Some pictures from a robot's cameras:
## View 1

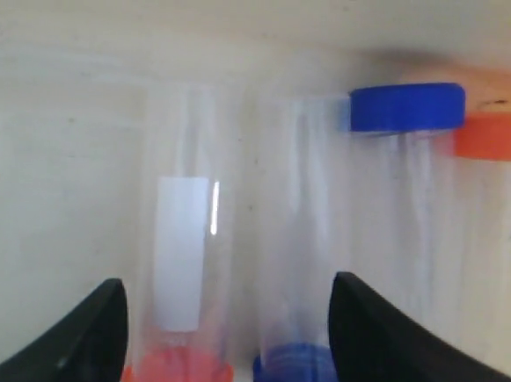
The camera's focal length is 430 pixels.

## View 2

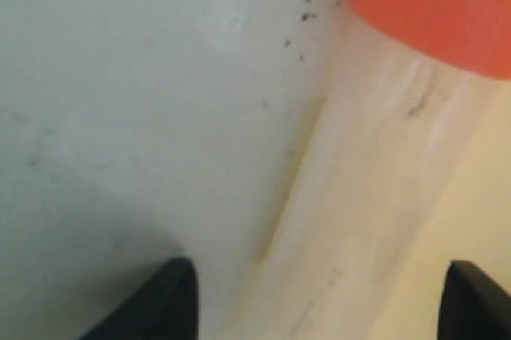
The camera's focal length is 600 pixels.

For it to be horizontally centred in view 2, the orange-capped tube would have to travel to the left.
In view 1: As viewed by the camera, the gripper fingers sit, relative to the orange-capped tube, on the right.
